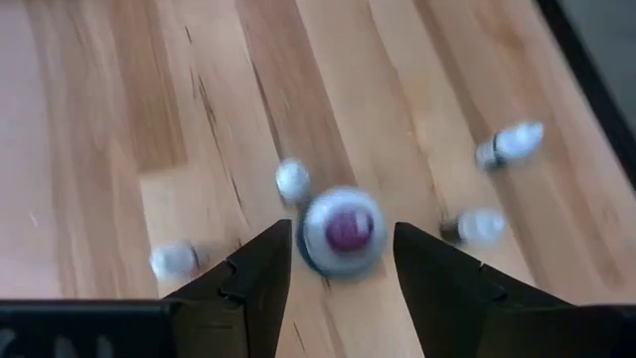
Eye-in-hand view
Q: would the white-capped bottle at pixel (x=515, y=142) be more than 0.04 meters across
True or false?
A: False
